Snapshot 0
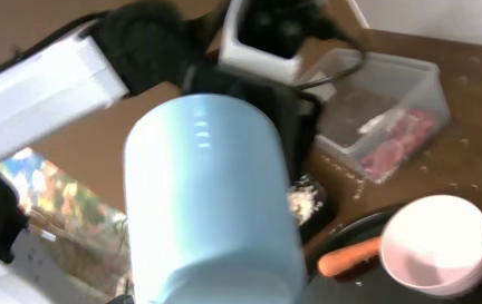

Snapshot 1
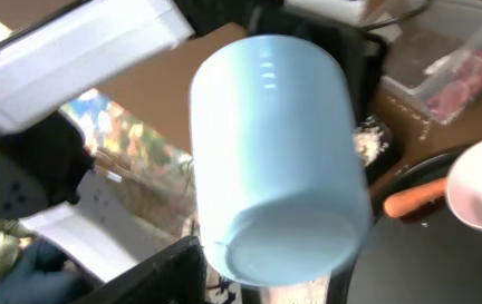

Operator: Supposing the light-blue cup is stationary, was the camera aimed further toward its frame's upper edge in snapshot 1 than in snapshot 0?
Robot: no
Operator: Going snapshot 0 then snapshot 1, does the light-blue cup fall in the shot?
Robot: no
